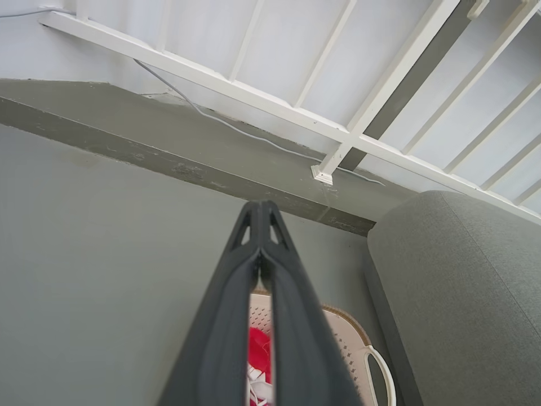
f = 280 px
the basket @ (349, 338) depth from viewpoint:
49.9 centimeters
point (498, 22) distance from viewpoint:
82.0 centimeters
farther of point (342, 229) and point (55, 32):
Point (342, 229)
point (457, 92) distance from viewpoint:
78.7 centimeters
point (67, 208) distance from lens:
54.0 centimeters
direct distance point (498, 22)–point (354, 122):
53.2 centimeters
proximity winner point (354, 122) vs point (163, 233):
Point (163, 233)
